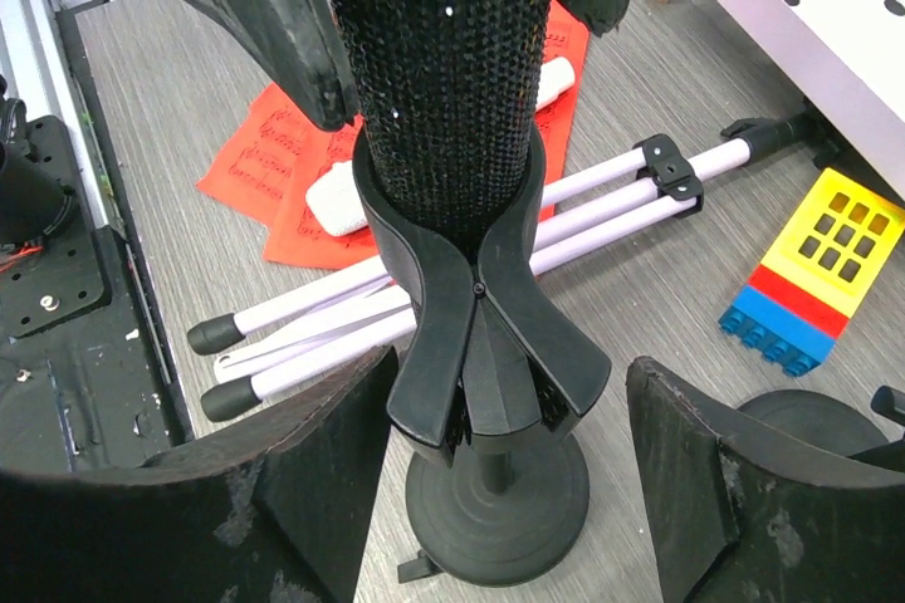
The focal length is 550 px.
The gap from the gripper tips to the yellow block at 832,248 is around 299 millimeters.
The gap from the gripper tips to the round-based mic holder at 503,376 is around 29 millimeters.
